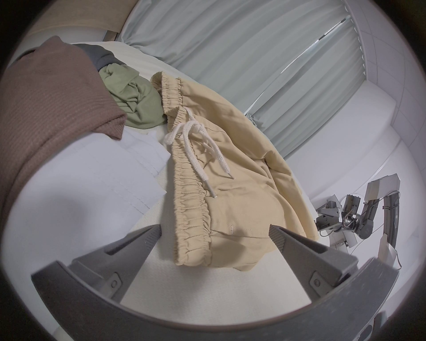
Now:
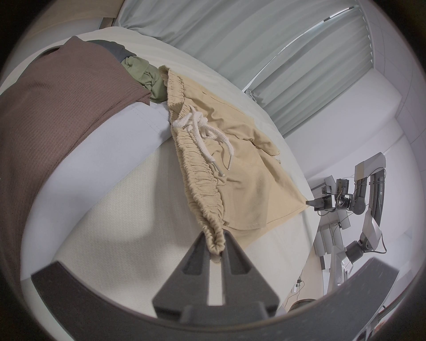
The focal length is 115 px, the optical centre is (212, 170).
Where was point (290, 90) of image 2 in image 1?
[289, 113]
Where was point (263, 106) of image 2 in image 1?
[263, 129]
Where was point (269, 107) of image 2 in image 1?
[268, 131]
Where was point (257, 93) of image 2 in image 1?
[257, 117]
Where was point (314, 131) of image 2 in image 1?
[314, 152]
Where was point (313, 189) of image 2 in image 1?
[317, 209]
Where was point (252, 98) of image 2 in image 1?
[252, 122]
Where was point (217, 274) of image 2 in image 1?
out of view
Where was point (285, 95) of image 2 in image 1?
[285, 118]
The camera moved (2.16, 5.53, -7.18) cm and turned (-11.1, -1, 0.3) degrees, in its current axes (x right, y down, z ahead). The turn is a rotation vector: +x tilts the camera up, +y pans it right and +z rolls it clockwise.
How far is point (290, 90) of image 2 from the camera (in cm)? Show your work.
Match in image 1: (289, 113)
Lens distortion: too large to triangulate
Depth by eye ≈ 115.0 cm
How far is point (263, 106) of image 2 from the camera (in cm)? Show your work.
Match in image 1: (263, 129)
Lens distortion: too large to triangulate
Depth by eye ≈ 137.5 cm
